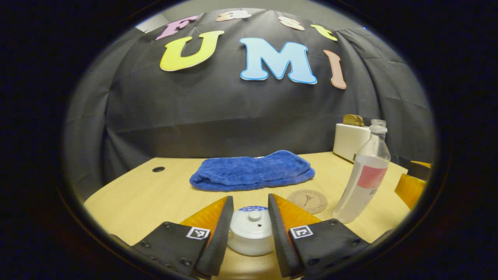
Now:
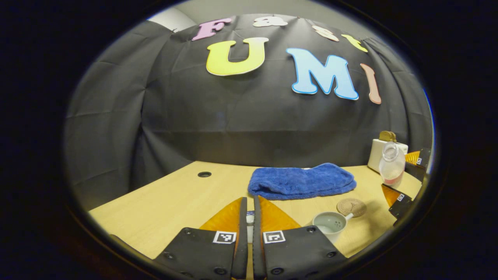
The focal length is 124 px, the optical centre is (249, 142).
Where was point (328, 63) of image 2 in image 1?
[284, 49]
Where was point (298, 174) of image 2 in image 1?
[244, 163]
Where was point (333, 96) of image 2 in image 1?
[287, 81]
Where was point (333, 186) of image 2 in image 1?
[284, 175]
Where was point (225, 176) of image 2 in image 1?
[176, 169]
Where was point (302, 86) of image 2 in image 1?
[251, 72]
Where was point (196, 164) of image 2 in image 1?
[154, 160]
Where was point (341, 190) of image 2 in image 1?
[295, 180]
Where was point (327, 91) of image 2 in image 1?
[279, 76]
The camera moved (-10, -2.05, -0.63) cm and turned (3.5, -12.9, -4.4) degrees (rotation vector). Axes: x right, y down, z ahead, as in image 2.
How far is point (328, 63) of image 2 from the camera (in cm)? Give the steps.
Match in image 1: (284, 49)
Lens distortion: too large to triangulate
Depth: about 43.8 cm
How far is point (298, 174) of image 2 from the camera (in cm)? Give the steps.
Match in image 1: (244, 163)
Lens distortion: too large to triangulate
Depth: about 38.8 cm
